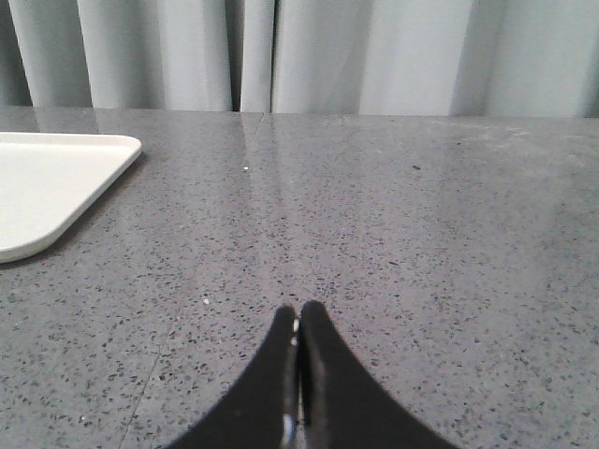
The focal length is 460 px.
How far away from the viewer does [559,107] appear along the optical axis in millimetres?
609

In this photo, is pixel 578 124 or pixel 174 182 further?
pixel 578 124

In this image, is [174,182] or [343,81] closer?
[174,182]

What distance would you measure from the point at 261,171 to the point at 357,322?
219 millimetres

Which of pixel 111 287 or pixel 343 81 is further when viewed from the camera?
pixel 343 81

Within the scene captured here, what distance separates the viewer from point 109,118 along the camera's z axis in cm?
57.6

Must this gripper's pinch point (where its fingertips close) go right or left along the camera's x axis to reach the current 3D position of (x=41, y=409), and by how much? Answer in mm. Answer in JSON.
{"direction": "left", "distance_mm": 108}

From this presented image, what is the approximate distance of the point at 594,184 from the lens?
1.337 ft

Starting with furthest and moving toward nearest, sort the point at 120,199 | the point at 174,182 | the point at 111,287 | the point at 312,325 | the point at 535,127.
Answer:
1. the point at 535,127
2. the point at 174,182
3. the point at 120,199
4. the point at 111,287
5. the point at 312,325

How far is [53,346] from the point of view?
222 mm

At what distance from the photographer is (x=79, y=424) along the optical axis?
0.185 m

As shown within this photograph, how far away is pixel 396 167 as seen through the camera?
1.441 feet

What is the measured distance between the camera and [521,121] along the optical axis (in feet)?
1.924

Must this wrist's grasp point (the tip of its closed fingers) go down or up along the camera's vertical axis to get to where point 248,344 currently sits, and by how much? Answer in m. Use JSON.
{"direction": "down", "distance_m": 0.032}

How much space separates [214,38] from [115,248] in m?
0.366

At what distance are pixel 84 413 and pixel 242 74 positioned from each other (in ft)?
1.607

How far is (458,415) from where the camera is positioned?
0.191 m

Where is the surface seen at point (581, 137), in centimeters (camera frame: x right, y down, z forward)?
(32.4, -8.6, 52.9)

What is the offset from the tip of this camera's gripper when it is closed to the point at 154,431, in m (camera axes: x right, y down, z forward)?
(-0.059, 0.054, 0.066)

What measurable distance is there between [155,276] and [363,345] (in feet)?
0.425

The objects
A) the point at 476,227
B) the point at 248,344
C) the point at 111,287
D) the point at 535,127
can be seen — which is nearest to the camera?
the point at 248,344

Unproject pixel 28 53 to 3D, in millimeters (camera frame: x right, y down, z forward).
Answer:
(-349, -208, 605)

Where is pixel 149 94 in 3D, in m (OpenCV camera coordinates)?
(-0.204, -0.164, 0.642)

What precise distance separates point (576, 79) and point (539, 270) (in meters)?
0.420

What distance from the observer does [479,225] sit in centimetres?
33.7

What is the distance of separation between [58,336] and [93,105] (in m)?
0.478

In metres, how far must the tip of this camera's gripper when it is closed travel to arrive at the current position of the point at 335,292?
0.149
